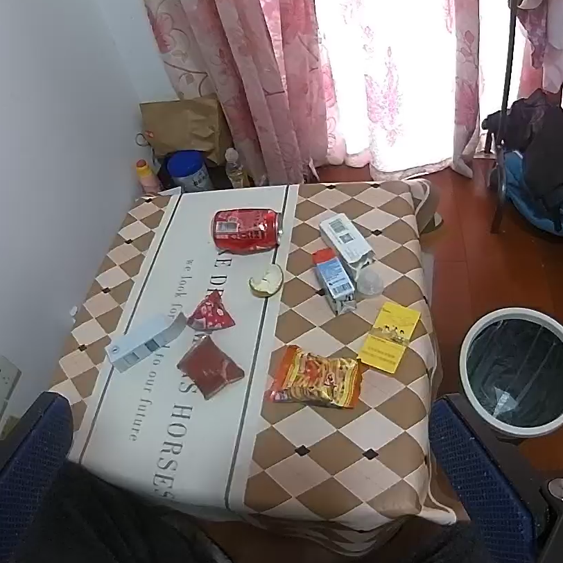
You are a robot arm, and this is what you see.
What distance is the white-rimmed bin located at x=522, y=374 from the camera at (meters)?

About 0.745m

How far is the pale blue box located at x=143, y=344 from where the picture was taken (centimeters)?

About 59.6cm

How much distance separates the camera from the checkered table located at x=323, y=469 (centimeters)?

About 45.3cm

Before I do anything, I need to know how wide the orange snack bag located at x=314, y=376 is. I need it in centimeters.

About 6.2cm

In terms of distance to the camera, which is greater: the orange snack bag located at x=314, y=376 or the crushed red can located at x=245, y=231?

The crushed red can

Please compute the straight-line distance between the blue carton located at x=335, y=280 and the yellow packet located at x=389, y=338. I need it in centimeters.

About 10.5cm

